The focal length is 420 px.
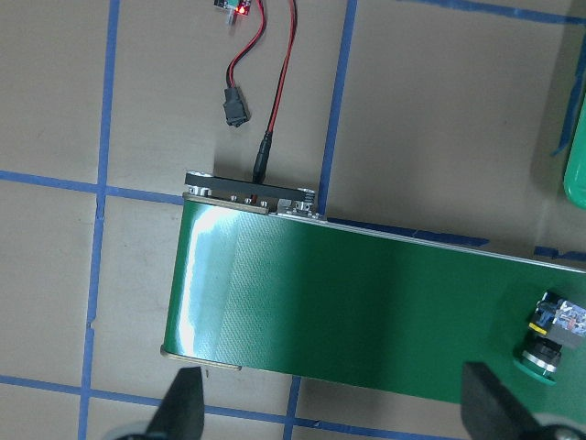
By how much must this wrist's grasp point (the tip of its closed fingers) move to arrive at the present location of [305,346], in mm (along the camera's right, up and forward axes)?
(-3, -62, 247)

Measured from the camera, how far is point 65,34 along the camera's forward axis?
0.440m

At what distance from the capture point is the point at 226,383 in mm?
493

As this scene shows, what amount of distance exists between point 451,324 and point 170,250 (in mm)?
302

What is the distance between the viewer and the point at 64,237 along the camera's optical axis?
471 millimetres

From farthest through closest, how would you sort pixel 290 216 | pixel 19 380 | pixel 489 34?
pixel 19 380 > pixel 489 34 > pixel 290 216

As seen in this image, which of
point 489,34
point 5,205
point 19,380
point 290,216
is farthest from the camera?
point 19,380

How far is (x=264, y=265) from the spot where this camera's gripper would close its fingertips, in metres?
0.243

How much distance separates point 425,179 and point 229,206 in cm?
21.3

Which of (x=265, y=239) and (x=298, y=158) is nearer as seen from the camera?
(x=265, y=239)

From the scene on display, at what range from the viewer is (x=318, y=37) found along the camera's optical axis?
0.437 m

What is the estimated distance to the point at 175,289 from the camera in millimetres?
403

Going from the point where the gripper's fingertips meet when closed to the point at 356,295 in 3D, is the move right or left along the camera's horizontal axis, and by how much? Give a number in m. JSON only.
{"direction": "right", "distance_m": 0.045}

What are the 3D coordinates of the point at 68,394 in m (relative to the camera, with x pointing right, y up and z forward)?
(-0.267, -0.203, 0.498)

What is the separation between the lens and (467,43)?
0.436 metres

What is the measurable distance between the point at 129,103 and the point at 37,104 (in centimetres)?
9.9

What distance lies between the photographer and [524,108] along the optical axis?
444mm

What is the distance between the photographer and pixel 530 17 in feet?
1.416

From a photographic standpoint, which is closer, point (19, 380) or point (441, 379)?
point (441, 379)

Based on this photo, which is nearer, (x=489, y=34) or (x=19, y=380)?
(x=489, y=34)

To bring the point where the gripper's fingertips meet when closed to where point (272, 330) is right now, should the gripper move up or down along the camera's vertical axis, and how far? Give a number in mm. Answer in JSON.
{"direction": "down", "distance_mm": 46}

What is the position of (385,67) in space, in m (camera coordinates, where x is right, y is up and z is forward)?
(0.094, 0.160, 0.441)

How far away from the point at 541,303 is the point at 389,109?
242 mm

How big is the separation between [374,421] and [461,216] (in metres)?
0.257

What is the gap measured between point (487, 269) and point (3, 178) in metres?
0.511

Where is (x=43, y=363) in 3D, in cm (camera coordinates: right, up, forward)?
(-29.3, -16.5, 49.3)

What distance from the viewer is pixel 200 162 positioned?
0.457 m
